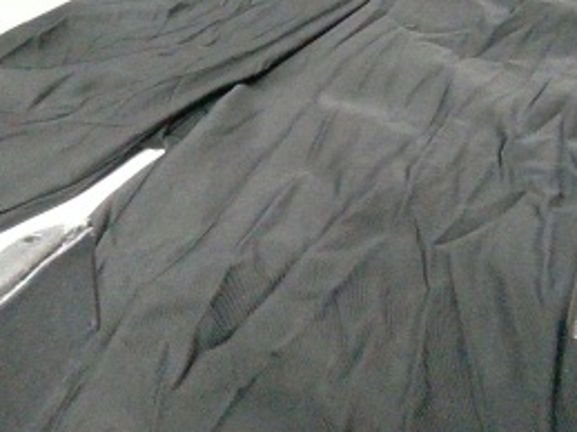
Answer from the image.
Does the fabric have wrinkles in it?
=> Yes, plenty of them.
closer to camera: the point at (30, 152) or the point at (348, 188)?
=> That would be the point at (348, 188).
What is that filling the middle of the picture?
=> Wrinkled dark grey fabric.
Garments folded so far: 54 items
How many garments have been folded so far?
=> So far, 54 items have been folded.
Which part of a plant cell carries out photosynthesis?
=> The chloroplast.
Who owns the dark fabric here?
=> Can't tell from the photo.
